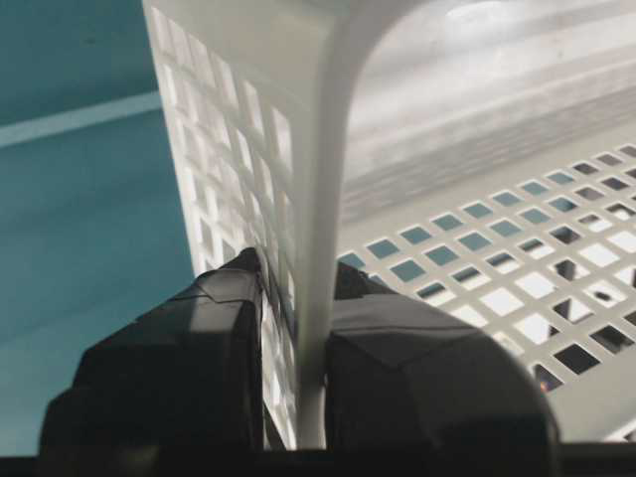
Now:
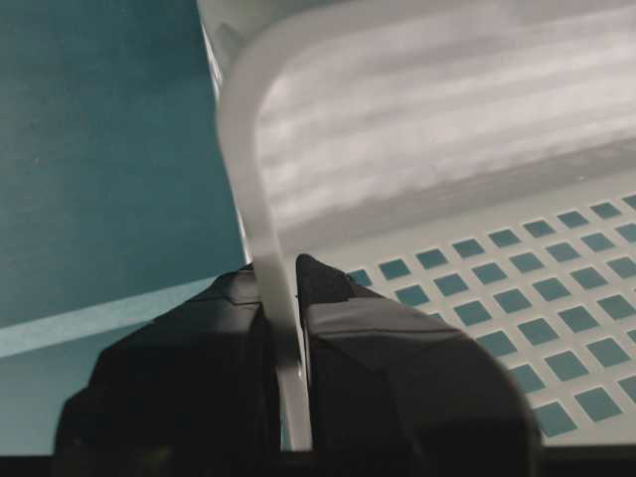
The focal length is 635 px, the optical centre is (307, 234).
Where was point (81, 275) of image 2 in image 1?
out of view
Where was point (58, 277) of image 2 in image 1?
out of view
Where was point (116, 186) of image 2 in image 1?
out of view
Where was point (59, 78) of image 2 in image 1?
out of view
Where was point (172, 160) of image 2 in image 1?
out of view
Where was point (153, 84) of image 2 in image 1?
out of view
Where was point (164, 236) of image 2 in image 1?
out of view
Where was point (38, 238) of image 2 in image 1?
out of view
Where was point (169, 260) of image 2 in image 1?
out of view
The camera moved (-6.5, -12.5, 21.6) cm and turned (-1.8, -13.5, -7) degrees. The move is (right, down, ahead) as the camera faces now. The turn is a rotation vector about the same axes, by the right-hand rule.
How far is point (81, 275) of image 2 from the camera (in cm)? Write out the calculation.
Match in image 1: out of view, so can't triangulate
Estimated depth ≈ 23.9 cm
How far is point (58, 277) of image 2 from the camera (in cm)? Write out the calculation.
Match in image 1: out of view, so can't triangulate
Estimated depth ≈ 23.6 cm
